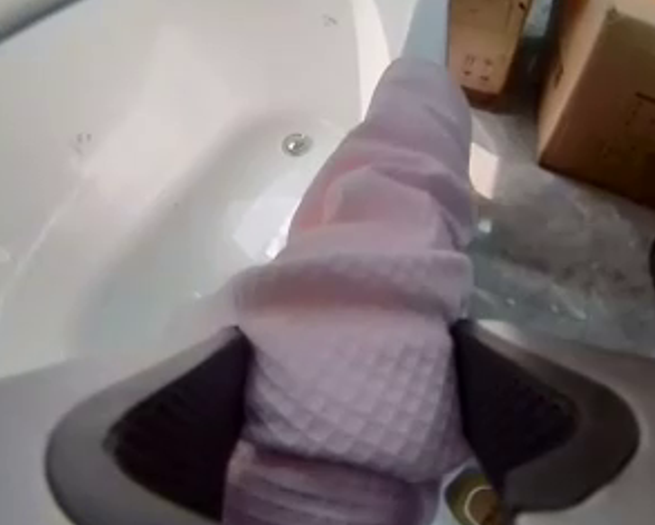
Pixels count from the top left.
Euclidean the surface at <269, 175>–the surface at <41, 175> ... 44.0 cm
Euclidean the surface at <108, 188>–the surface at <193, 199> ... 17.3 cm
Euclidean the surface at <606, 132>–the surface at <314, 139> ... 67.9 cm
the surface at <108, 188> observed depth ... 55.7 cm
